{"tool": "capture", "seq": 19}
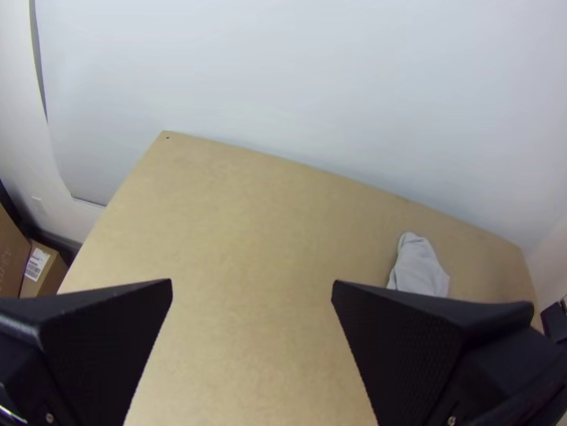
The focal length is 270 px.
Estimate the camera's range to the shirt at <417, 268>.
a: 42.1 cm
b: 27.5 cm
a
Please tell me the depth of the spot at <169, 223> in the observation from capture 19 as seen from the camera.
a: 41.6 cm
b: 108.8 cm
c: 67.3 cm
a
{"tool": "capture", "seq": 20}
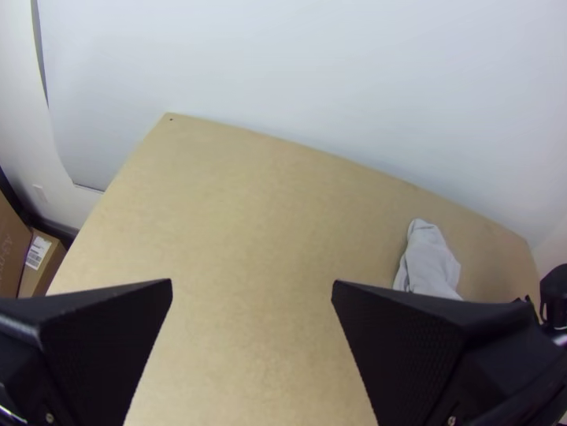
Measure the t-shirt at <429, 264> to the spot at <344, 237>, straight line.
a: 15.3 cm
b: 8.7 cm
a
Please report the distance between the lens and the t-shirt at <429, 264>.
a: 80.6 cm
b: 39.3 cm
b
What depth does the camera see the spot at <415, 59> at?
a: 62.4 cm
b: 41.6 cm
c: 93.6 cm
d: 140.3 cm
b
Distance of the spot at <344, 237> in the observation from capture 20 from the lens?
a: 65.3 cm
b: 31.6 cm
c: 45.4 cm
c
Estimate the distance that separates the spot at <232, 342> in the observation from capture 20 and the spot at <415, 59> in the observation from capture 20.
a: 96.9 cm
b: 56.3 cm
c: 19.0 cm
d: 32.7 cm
b
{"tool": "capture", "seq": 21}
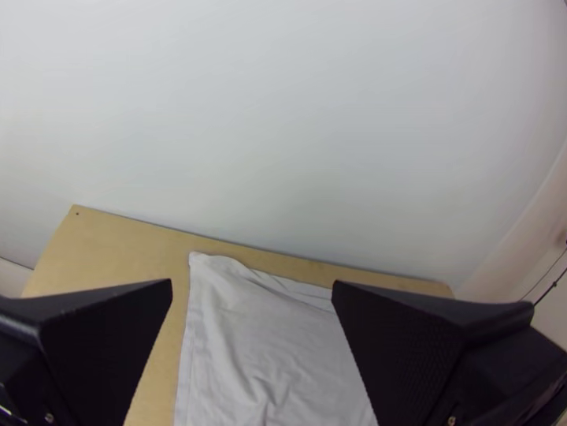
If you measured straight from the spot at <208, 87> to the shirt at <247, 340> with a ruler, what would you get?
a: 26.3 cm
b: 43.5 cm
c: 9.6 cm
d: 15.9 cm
b
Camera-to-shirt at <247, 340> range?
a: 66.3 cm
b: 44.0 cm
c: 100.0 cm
b
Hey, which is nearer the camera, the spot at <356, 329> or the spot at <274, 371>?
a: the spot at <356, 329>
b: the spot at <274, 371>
a
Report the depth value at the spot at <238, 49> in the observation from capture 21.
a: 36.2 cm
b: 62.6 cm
a
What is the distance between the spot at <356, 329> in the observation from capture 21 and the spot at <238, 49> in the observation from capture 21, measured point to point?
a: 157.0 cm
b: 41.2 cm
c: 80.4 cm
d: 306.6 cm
b
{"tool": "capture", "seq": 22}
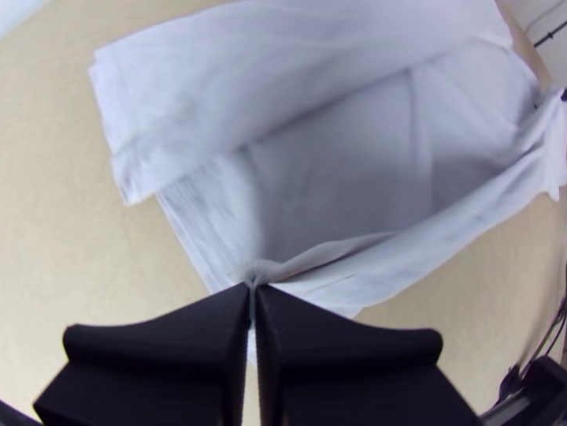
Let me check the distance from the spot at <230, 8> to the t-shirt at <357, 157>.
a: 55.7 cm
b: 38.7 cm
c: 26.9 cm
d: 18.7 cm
d
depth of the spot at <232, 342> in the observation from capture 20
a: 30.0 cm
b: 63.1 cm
a
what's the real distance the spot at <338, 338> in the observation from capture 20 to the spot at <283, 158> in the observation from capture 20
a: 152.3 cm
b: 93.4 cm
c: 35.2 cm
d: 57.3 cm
c
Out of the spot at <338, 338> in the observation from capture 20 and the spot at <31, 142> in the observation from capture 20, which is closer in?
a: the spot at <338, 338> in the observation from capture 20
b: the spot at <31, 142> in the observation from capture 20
a
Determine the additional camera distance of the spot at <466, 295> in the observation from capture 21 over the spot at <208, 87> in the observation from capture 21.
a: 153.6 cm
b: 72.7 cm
b
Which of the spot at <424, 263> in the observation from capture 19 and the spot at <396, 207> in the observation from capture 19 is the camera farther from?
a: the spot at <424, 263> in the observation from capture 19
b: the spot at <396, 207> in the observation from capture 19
b
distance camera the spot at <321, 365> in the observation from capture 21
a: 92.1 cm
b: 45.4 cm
b
